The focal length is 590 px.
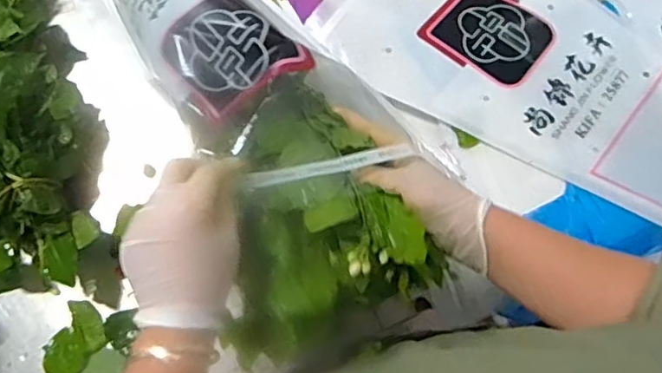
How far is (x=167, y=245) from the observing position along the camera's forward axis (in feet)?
1.262

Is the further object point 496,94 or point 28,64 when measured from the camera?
point 496,94

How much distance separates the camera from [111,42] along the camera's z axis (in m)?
0.709

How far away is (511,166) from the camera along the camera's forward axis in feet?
2.150

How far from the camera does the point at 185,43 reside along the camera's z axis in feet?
1.711

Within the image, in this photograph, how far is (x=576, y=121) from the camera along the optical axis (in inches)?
26.14

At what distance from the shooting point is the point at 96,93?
709mm

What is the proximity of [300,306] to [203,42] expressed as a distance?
0.247m

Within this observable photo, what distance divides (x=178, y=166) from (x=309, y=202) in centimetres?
10.7

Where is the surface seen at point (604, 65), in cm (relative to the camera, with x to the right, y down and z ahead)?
(30.9, -13.9, 67.9)

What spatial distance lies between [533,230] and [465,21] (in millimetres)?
325

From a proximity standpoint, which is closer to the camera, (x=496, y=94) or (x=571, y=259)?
(x=571, y=259)

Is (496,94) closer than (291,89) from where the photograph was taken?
No

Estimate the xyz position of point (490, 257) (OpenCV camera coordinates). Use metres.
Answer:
(0.122, 0.053, 0.468)

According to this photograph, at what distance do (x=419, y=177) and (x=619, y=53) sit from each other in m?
0.348

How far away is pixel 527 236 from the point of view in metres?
0.465

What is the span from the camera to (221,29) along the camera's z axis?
0.513m

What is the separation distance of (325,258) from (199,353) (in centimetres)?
12.2

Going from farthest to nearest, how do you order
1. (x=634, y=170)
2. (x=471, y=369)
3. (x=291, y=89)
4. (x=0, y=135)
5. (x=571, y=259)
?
(x=634, y=170), (x=0, y=135), (x=291, y=89), (x=571, y=259), (x=471, y=369)

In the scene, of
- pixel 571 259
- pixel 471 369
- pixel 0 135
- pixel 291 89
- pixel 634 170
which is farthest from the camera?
pixel 634 170

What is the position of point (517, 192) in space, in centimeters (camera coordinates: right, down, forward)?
(19.9, 0.4, 65.0)

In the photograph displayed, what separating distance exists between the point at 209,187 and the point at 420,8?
0.433m

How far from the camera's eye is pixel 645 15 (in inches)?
27.25
